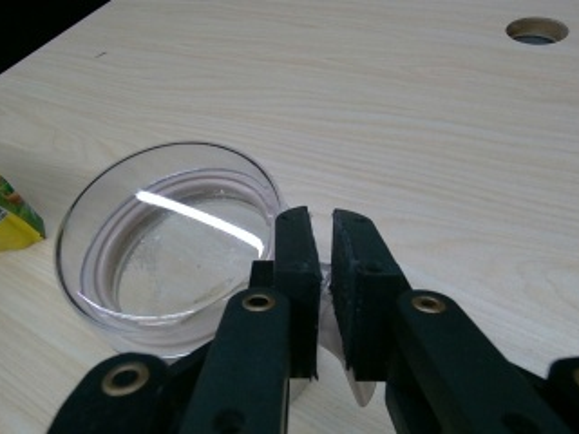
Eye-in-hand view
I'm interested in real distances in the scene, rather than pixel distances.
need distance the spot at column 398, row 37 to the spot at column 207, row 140 0.216 m.
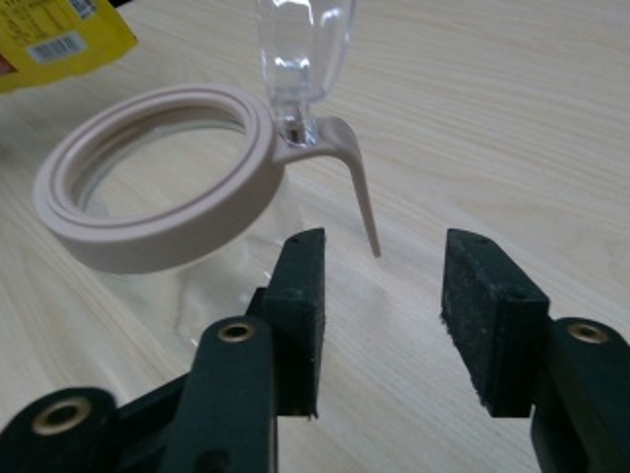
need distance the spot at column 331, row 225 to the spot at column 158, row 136 0.100 m.
